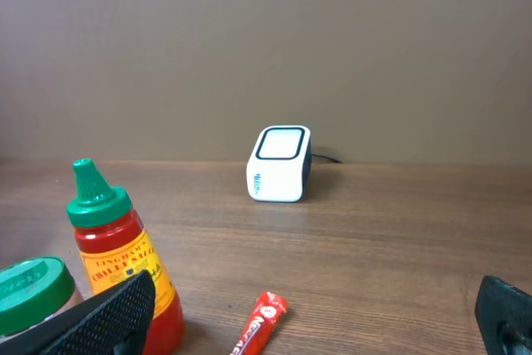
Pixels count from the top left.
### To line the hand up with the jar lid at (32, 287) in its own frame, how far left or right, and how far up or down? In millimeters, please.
left by 226 millimeters, down by 124 millimeters

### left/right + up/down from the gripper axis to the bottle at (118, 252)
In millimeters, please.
left by 145 millimeters, down by 85 millimeters

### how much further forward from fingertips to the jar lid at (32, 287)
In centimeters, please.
12.6 centimeters

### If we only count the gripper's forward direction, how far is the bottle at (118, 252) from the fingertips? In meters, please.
0.122 meters

